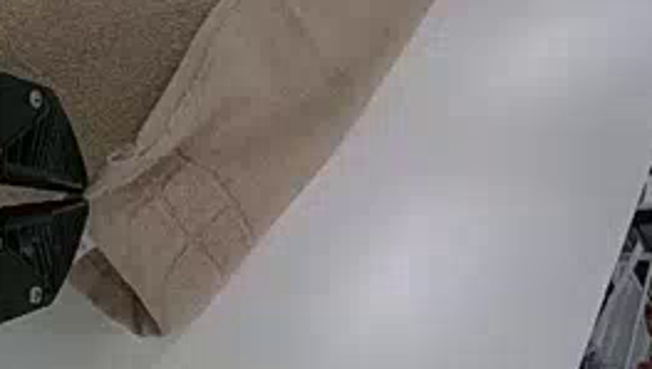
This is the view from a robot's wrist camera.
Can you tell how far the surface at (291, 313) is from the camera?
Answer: 329 mm.
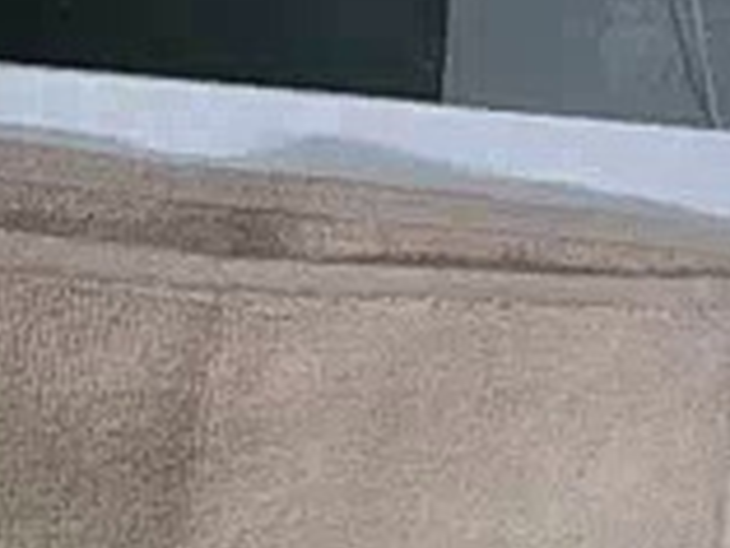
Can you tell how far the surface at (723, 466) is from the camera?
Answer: 359 mm.
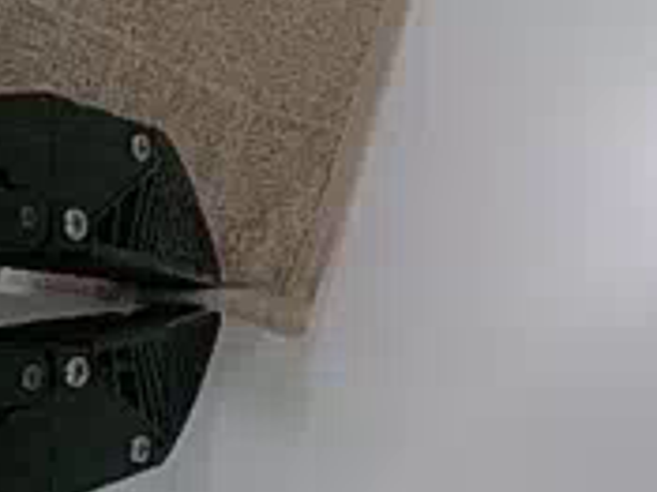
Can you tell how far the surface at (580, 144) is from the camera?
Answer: 267 mm.
